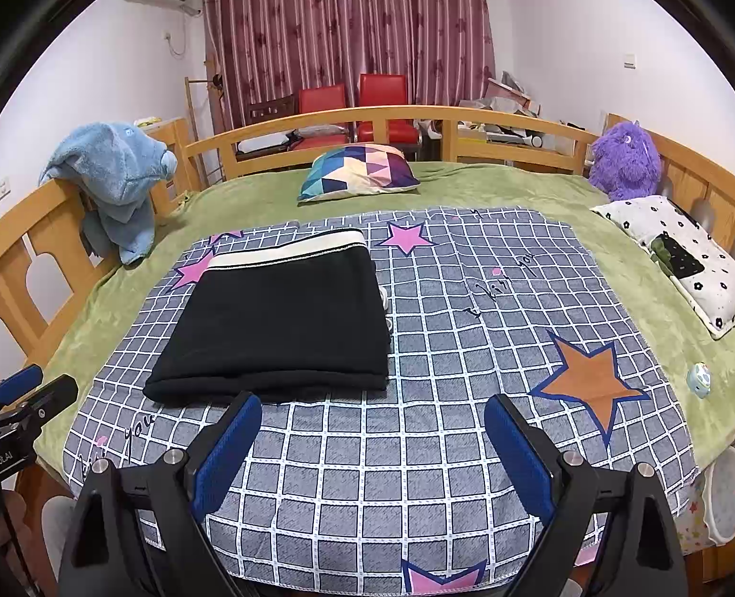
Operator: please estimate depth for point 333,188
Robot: Depth: 83.1 cm.
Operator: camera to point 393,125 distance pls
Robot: Roughly 184.9 cm.
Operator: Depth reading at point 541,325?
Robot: Roughly 39.9 cm from the viewpoint.
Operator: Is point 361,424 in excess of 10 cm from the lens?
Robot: Yes
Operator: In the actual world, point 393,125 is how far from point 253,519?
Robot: It comes to 221.7 cm.
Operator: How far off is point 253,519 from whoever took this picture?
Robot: I'd estimate 21.9 cm.
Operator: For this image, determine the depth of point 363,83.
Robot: About 180.7 cm.
